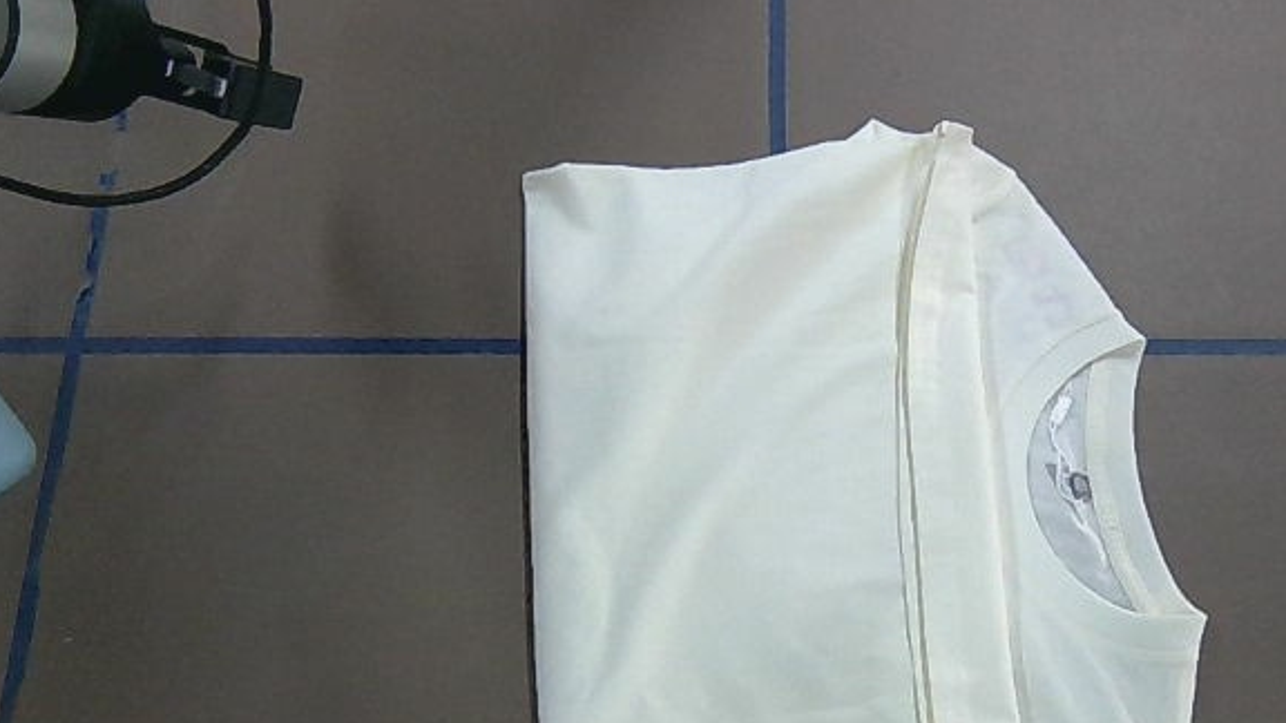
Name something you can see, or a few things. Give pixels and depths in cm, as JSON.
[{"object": "cream long-sleeve cat shirt", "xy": [867, 643], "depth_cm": 82.6}]
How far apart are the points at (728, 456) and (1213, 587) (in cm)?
27.4
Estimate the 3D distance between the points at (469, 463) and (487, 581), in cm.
7.1
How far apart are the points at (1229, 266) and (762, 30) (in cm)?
32.4
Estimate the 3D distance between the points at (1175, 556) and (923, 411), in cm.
16.0
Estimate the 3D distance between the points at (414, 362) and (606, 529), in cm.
16.0
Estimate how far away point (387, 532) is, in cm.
85.8
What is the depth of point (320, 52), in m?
0.97
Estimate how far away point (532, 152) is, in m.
0.94
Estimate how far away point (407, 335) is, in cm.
89.7
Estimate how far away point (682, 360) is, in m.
0.87
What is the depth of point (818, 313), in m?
0.90
